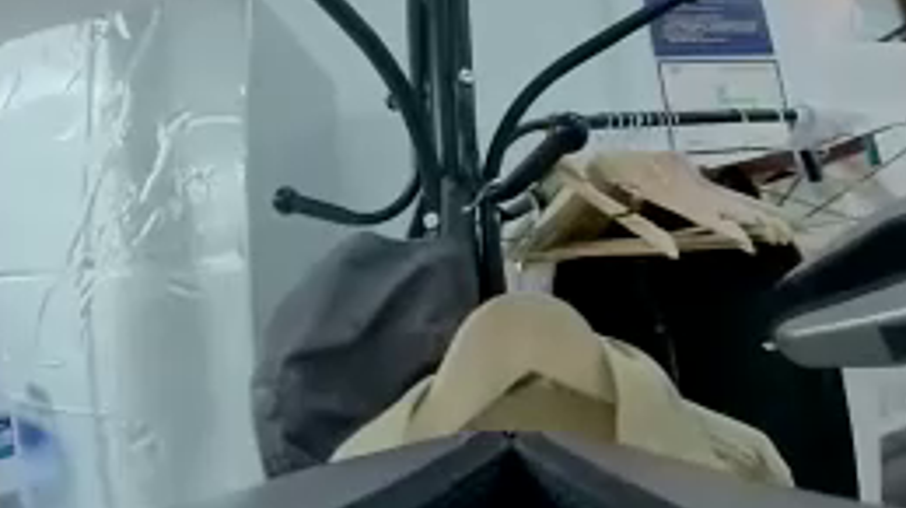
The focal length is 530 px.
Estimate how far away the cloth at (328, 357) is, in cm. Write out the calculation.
Real size: about 15.4 cm
Endpoints: (256, 421), (461, 241)
Apparent size = sqrt((461 - 256)^2 + (421 - 241)^2) = 273 px
Depth = focal length * real size / apparent size = 530 * 15.4 / 273 = 29.9 cm
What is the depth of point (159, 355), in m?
0.52
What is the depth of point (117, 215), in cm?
54.6
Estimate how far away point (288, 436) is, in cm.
24.4
